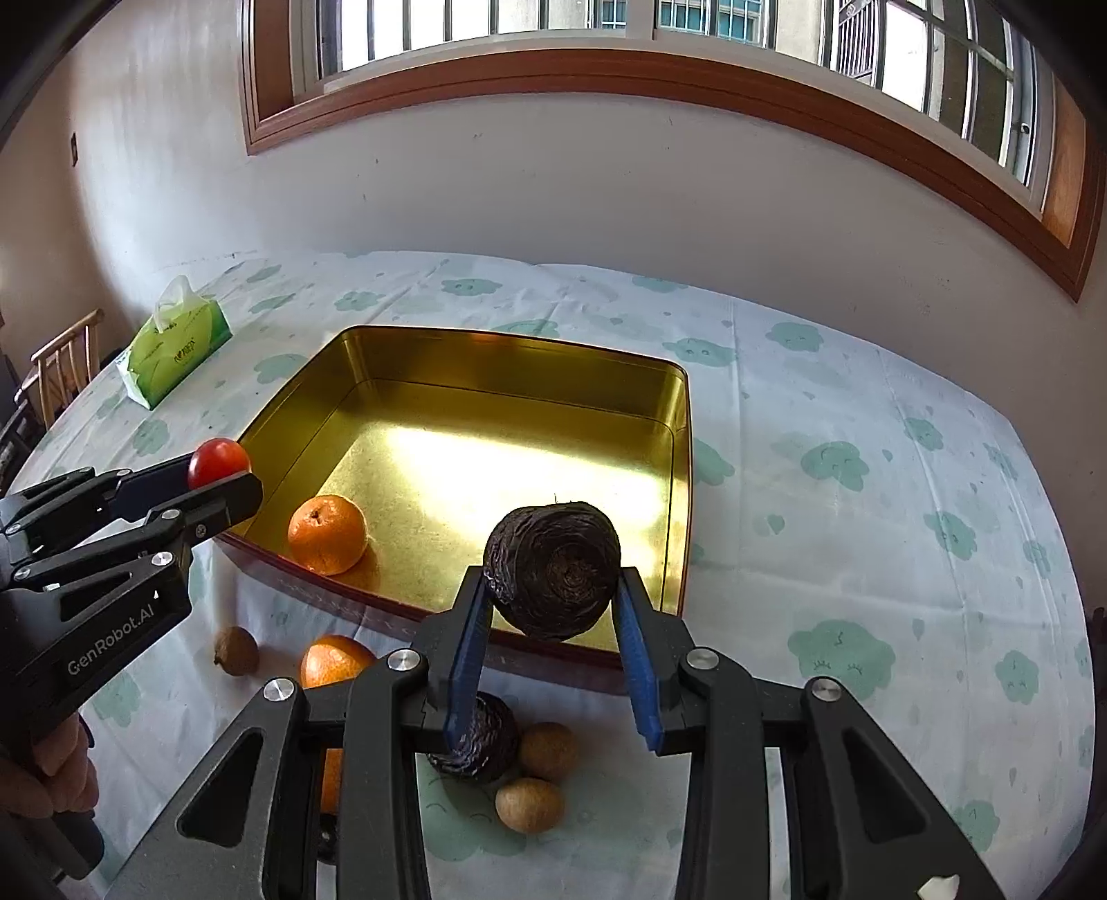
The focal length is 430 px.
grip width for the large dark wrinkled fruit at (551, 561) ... 0.036 metres
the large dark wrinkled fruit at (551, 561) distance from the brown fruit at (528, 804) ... 0.095 metres
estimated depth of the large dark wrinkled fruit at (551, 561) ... 0.108 metres
